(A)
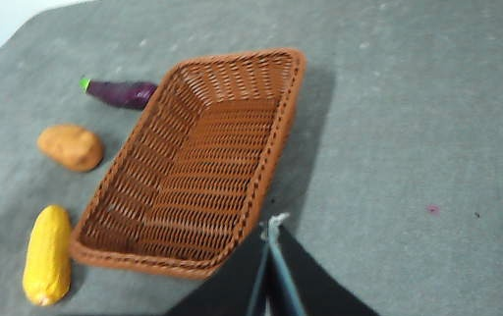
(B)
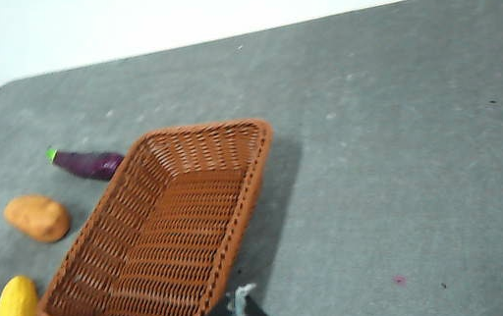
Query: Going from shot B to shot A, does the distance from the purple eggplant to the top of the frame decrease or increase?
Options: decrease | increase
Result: decrease
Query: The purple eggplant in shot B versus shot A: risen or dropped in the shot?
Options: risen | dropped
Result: dropped
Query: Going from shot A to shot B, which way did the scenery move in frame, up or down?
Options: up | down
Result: down
